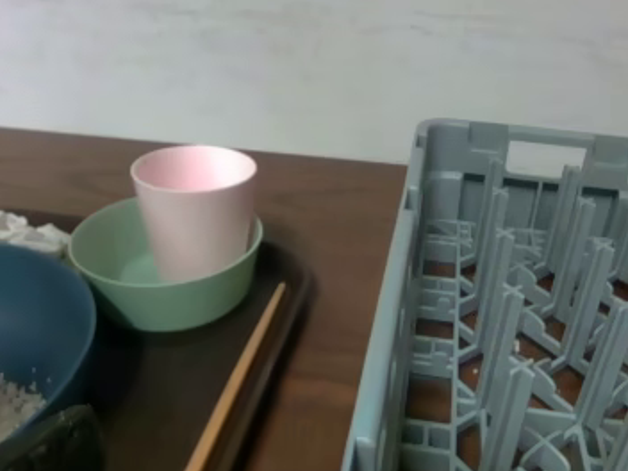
Seen from the camera, the mint-green bowl near 154,305 lies at a depth of 13.1 in.
From the image, the width of the small pink cup near 206,202 is estimated at 2.5 in.
Relative to the camera, the black tray near 157,371 sits at a depth of 13.0 in.
The estimated distance from the mint-green bowl near 154,305 to the small pink cup near 206,202 is 2.6 in.
